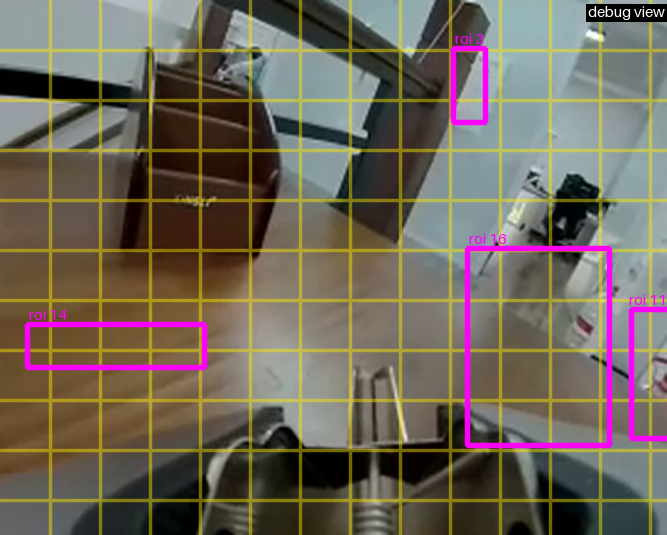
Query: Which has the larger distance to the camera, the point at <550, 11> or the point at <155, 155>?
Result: the point at <550, 11>
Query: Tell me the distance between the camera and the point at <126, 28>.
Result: 159 centimetres
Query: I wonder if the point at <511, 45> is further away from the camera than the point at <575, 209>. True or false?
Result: false
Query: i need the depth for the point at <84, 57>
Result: 151 centimetres
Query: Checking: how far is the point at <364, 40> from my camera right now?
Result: 67 centimetres
